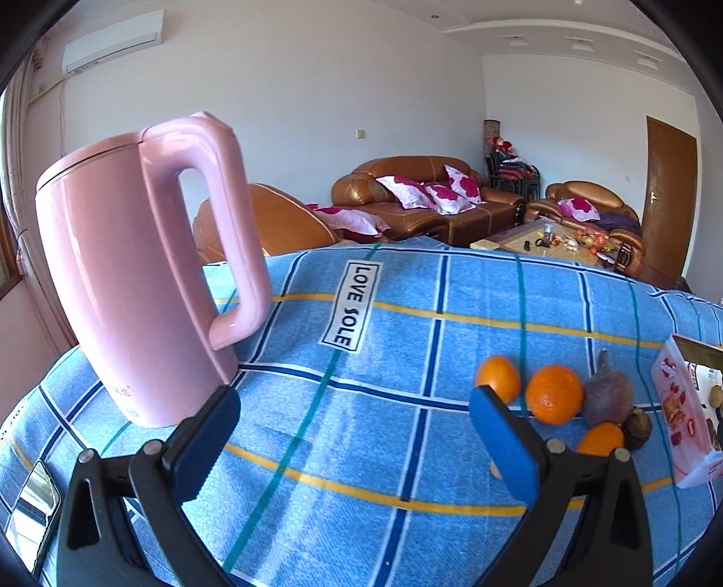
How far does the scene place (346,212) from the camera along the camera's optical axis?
128.0cm

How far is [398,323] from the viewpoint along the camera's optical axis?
0.231 metres

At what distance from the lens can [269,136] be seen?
1.744 m

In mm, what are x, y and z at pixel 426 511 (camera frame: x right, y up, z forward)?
(41, -112, 118)

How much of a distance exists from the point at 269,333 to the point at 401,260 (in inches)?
5.75

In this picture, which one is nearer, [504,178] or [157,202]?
[157,202]

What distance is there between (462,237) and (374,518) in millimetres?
2137

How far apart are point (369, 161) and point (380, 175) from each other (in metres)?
0.247

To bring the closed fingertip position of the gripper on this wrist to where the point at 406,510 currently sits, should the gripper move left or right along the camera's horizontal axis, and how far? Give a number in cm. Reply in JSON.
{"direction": "right", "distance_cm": 2.9}

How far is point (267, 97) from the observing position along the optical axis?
1.576m

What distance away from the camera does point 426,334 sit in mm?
223

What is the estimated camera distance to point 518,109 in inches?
104.41

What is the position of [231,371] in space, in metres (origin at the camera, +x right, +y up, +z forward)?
(-0.105, -0.055, 0.219)

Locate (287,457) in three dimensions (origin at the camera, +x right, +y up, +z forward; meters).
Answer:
(-0.042, -0.094, 0.154)

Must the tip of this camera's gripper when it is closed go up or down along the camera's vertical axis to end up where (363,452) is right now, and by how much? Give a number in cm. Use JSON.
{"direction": "down", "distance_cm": 5.4}

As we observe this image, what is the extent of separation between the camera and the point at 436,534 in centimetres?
10.5

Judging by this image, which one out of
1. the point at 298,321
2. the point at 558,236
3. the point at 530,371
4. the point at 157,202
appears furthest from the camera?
the point at 558,236

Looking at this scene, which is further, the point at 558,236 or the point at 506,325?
the point at 558,236

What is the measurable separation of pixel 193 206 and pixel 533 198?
3938 mm

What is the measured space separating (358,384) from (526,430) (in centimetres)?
14.2

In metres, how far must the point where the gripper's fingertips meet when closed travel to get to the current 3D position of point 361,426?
0.059

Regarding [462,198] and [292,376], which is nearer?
[292,376]

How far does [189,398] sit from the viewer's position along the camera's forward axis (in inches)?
7.10

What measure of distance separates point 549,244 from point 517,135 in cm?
293.9

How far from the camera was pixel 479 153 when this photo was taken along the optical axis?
3248mm

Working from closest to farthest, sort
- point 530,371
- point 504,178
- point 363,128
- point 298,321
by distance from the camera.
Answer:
1. point 530,371
2. point 298,321
3. point 363,128
4. point 504,178

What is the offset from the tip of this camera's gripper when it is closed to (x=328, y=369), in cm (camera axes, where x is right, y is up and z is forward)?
(-1.9, -1.2, 8.2)
